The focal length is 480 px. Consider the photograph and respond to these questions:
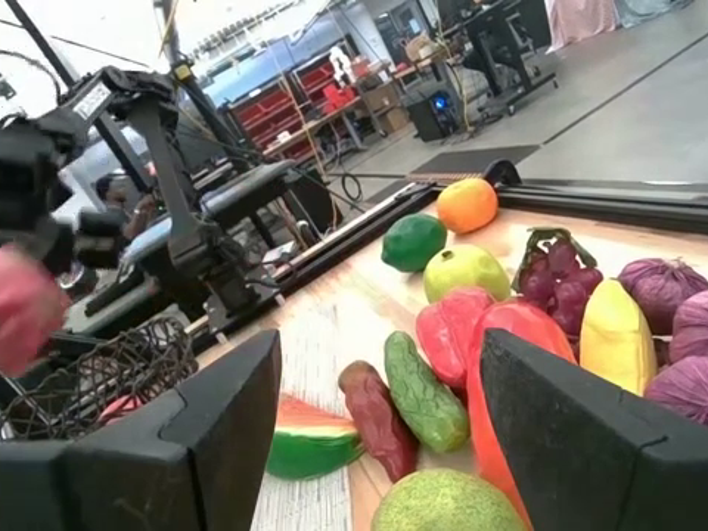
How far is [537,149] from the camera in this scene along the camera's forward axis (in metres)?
3.414

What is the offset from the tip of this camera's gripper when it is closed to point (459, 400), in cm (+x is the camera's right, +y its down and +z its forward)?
(6.6, 7.4, 22.4)

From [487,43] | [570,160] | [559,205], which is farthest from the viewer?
[487,43]

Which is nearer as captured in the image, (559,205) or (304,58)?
(559,205)

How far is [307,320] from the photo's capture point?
0.629m

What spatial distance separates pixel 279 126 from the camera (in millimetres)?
4805

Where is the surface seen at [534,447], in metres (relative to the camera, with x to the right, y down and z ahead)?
(0.031, 0.031, 0.083)

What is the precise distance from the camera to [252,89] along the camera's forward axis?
4645mm

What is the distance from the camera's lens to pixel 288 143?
191.29 inches

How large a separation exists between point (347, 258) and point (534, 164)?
2.809 m

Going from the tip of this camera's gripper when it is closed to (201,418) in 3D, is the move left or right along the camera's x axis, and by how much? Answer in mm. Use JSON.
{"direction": "left", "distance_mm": 27}

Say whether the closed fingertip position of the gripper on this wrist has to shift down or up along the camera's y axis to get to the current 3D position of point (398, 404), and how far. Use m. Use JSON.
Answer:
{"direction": "down", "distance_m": 0.081}

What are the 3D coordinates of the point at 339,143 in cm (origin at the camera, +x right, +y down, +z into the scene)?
(-15.0, -127.8, 506.9)

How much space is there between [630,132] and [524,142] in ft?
2.431

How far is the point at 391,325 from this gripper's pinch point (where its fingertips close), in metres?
0.400

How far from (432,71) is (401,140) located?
0.875m

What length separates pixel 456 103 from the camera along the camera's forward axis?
462.6 cm

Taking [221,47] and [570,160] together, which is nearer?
[570,160]

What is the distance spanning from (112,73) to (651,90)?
3661mm

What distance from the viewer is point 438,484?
211mm

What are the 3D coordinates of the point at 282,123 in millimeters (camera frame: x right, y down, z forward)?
(-719, -1425, 4806)

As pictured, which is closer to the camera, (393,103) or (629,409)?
(629,409)

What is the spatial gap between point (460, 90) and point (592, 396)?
491.7 cm

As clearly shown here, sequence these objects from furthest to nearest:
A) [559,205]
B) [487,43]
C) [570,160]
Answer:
[487,43], [570,160], [559,205]

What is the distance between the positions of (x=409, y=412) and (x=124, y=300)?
99.1cm

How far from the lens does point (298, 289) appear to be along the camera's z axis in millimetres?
758

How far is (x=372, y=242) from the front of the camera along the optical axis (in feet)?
2.526
